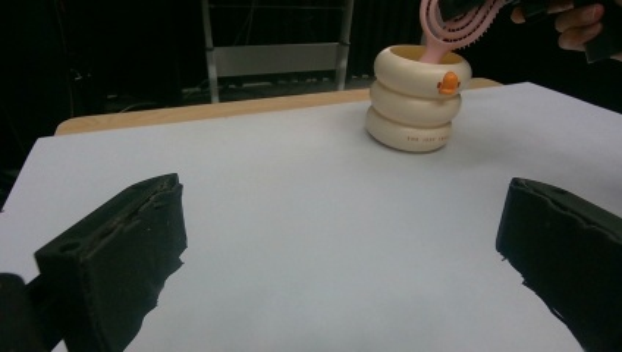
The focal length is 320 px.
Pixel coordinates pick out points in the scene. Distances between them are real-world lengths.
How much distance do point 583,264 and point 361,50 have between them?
2.47 meters

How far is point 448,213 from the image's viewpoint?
0.28m

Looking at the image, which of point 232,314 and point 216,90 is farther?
point 216,90

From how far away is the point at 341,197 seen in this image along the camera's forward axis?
284mm

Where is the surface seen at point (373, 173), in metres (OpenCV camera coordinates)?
(0.064, -0.002, 0.319)

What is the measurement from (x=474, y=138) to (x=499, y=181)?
95 millimetres

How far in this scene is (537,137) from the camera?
0.42 m

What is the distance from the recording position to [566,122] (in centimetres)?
47.1

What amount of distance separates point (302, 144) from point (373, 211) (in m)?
0.12

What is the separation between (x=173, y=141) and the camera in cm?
34.5

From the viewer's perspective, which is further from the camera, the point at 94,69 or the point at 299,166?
the point at 94,69

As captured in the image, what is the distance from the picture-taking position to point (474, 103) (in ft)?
1.68

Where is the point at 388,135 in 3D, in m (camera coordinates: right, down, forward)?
(0.087, -0.045, 0.354)

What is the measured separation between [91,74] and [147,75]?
285mm

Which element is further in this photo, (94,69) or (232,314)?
(94,69)

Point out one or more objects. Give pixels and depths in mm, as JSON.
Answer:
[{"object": "cream ringed holder", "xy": [411, 99], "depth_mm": 324}, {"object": "pink brush", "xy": [458, 24], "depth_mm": 304}]

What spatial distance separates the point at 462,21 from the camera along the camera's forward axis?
11.84 inches

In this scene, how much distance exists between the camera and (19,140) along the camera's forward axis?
1.17m
